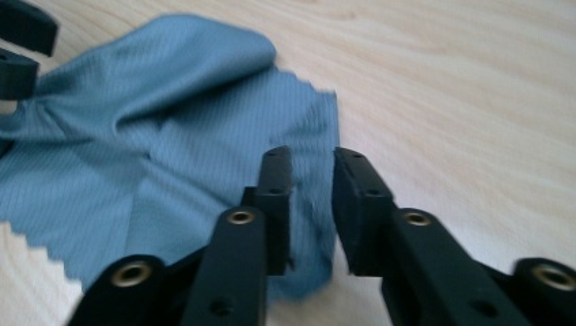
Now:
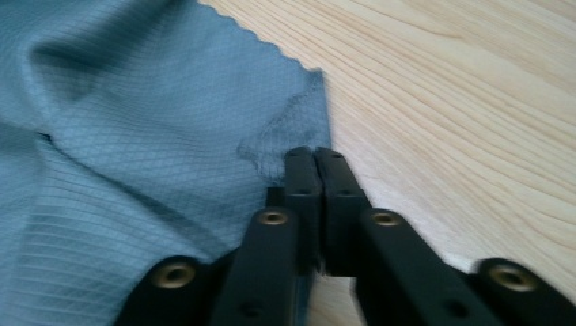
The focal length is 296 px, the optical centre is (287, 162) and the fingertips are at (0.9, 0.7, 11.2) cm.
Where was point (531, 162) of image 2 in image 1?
[510, 148]
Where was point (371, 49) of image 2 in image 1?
[368, 68]
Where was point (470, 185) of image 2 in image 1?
[457, 169]
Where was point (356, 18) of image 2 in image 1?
[354, 46]
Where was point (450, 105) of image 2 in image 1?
[436, 106]
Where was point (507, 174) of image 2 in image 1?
[490, 159]
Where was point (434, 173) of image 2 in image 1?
[425, 162]
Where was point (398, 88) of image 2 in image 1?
[392, 97]
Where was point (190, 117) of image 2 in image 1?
[235, 133]
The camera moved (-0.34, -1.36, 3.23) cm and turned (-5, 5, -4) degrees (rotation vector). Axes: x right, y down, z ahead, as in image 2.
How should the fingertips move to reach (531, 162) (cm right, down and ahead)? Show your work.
Match in image 1: (510, 148)
Lens distortion: small
Without the rotation = (510, 148) rotated by (5, -5, 4) degrees = (474, 137)
Disparity in x = 474 - 531 = -57 px
Pixels from centre = 474 - 287 = 187 px
Depth = (focal length · move right - pixels from centre · move ahead) / disparity = (296 · (-0.34) - 187 · 3.23) / (-57) = (-100.64 - 604.01) / (-57) = -704.65 / (-57) = 12.4 cm
Right of the camera = (x - centre x) · depth / focal length = (531 - 287) · 12.4 / 296 = 10.2 cm
Down from the camera = (y - centre y) · depth / focal length = (162 - 162) · 12.4 / 296 = 0.0 cm
Offset = (right, down, depth) - fingertips = (10.2, 0.0, 12.4) - (0.9, 0.7, 11.2) = (9.3, -0.7, 1.2) cm
Between the fingers? no
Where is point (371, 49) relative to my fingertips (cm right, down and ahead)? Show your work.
Match in image 1: (368, 68)
Lens distortion: small
Without the rotation = (368, 68) rotated by (5, -5, 4) degrees = (350, 46)
Disparity in x = 350 - 371 = -21 px
Pixels from centre = 350 - 287 = 63 px
Depth = (focal length · move right - pixels from centre · move ahead) / disparity = (296 · (-0.34) - 63 · 3.23) / (-21) = (-100.64 - 203.49) / (-21) = -304.13 / (-21) = 14.5 cm
Right of the camera = (x - centre x) · depth / focal length = (371 - 287) · 14.5 / 296 = 4.1 cm
Down from the camera = (y - centre y) · depth / focal length = (49 - 162) · 14.5 / 296 = -5.5 cm
Offset = (right, down, depth) - fingertips = (4.1, -5.5, 14.5) - (0.9, 0.7, 11.2) = (3.2, -6.2, 3.3) cm
Between the fingers? no
